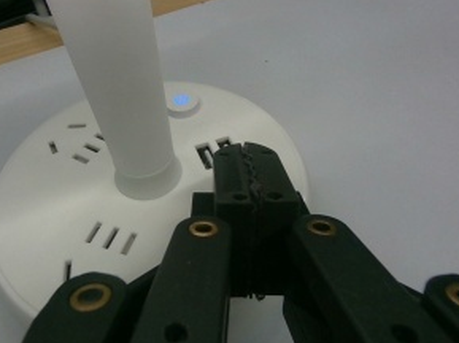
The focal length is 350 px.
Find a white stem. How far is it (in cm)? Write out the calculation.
Location: (115, 75)
Edge pixels: (80, 80), (158, 48)
Apparent size = sqrt((158 - 80)^2 + (80 - 48)^2) = 84 px
Actual size ≈ 2.1 cm
Depth = focal length * actual size / apparent size = 350 * 2.1 / 84 = 8.8 cm
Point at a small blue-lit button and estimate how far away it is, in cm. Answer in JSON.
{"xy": [181, 100], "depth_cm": 14.8}
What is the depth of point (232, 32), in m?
0.247
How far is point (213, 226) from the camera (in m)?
0.070
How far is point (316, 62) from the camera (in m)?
0.219
